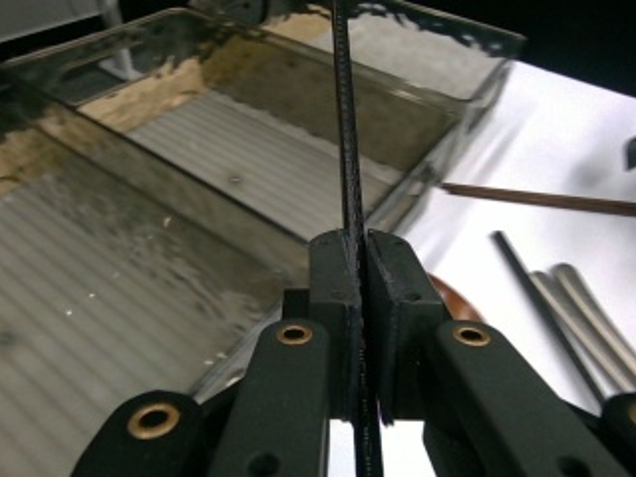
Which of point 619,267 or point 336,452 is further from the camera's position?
point 619,267

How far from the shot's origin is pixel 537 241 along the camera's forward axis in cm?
30.9

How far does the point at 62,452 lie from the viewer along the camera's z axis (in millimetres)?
191

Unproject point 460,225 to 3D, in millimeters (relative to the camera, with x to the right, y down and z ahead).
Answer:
(103, -9, 313)

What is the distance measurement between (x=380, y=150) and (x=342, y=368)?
10.86 inches

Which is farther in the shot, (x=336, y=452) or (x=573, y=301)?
(x=573, y=301)

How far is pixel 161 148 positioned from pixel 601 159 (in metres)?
0.381

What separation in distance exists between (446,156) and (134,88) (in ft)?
0.856

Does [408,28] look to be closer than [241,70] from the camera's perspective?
No

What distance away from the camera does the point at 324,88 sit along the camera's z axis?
1.076 feet

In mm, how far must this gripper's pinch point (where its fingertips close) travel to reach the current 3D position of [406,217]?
174

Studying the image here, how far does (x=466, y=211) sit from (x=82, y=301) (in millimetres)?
264

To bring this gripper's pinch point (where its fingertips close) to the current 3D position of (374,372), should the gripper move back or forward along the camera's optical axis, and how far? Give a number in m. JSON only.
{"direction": "back", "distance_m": 0.028}

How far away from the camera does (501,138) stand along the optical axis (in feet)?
1.302

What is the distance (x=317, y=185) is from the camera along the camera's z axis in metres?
0.329

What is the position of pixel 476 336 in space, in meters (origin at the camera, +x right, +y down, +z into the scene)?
(0.026, 0.016, 0.072)

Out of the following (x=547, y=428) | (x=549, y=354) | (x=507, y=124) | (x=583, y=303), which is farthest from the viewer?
(x=507, y=124)

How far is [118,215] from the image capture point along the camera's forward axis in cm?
23.4

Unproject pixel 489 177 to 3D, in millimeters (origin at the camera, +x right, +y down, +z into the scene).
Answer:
(142, -50, 356)

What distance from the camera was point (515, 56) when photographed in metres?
0.368

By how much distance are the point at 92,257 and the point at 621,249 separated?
361mm

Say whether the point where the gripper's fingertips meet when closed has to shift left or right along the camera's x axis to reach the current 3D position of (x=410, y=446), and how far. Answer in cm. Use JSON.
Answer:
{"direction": "right", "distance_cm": 3.5}

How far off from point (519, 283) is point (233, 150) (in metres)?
0.235

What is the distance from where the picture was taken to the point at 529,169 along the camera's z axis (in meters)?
0.366

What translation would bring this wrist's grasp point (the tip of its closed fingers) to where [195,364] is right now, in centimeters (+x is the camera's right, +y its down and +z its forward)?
(-7.3, 5.8, 11.0)

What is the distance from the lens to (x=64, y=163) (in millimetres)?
237

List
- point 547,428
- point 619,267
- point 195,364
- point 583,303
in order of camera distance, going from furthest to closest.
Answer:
point 619,267
point 583,303
point 195,364
point 547,428
